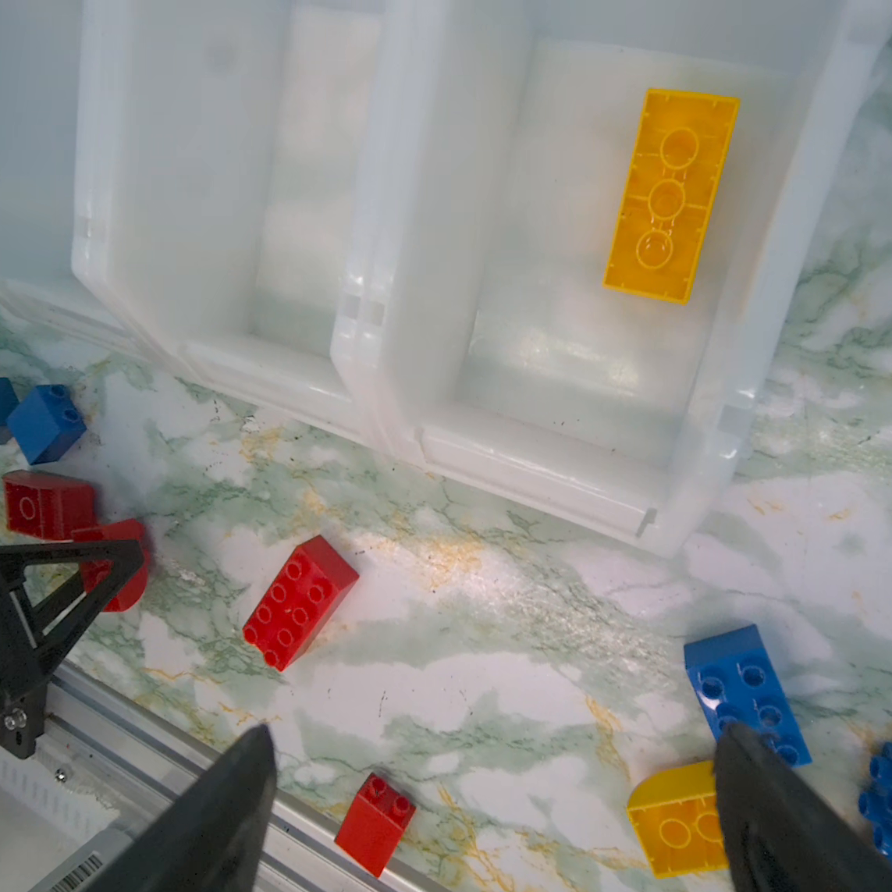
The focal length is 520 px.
**Question:** Which way would a fan aimed from the yellow lego at (x=687, y=122) at the red lego at (x=307, y=590) push the air, left or right as seen by the camera?
A. right
B. left
**Answer:** B

**Question:** If something were placed exactly halfway between the red lego at (x=307, y=590) and the small yellow block at (x=672, y=804), would it appear to the right of the red lego at (x=307, y=590)?
A. no
B. yes
**Answer:** B

**Question:** When handing tools across in bottom-to-top image order, which of the yellow lego at (x=687, y=122) or the red lego at (x=307, y=590) passes over last?
A. the yellow lego
B. the red lego
**Answer:** A

